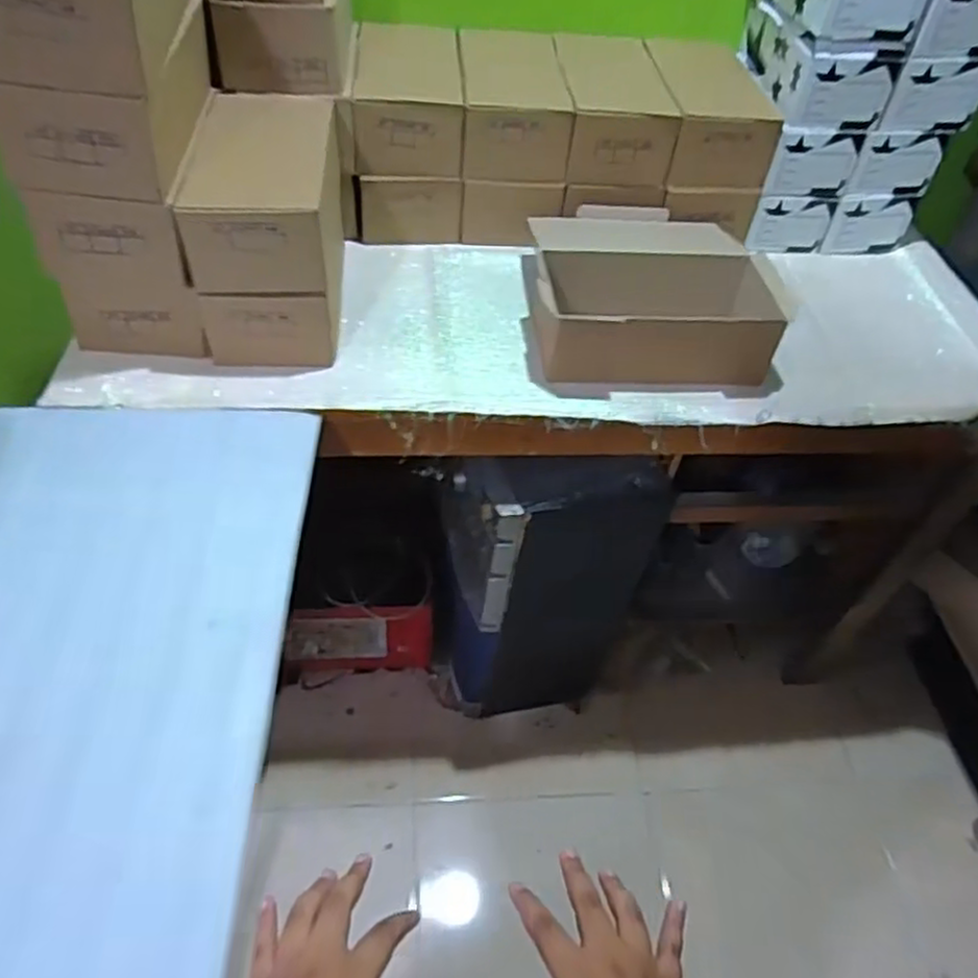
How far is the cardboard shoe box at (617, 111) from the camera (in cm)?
106.2
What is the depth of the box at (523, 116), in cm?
105.7
